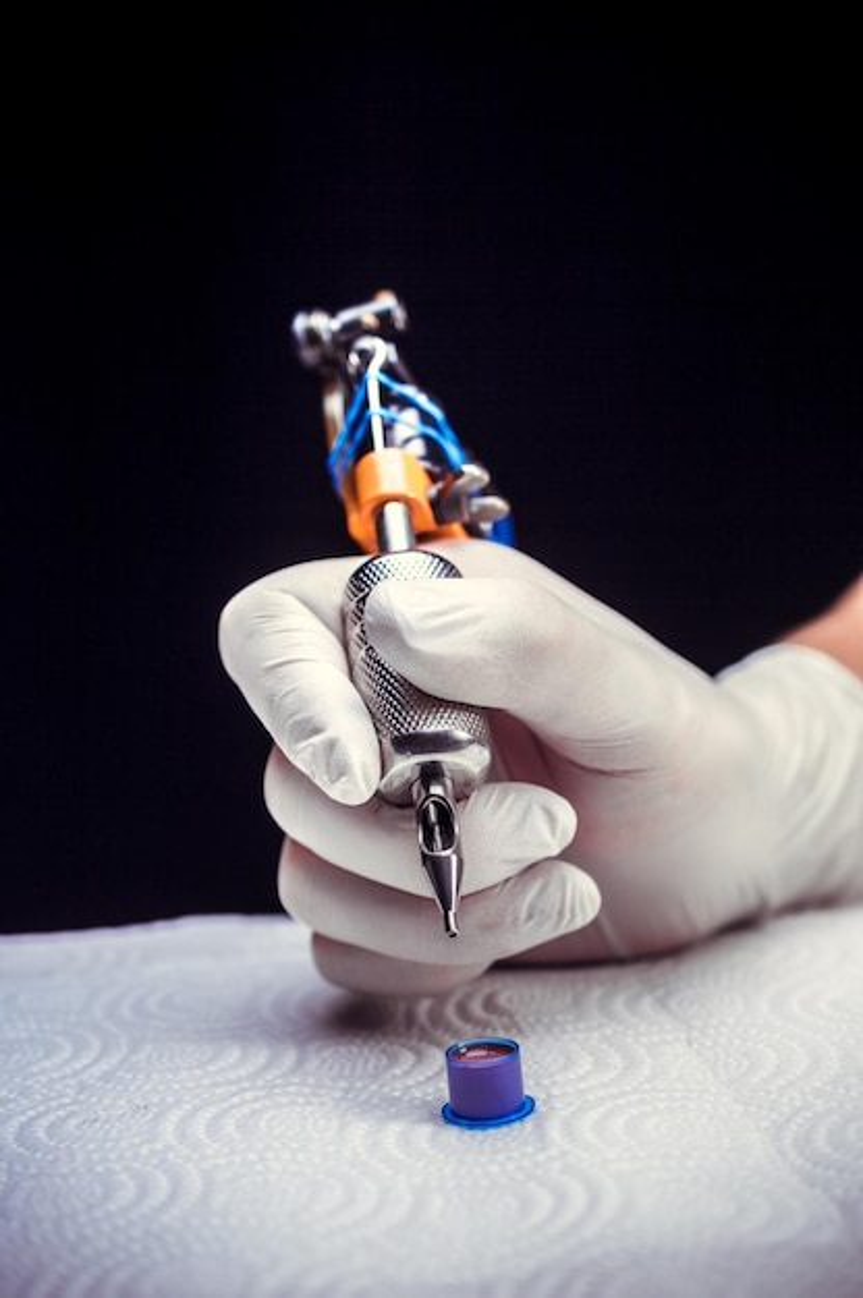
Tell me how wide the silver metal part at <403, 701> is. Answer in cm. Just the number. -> 2.1
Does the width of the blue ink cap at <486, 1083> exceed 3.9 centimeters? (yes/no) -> no
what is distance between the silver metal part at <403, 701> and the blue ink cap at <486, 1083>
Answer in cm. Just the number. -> 7.3
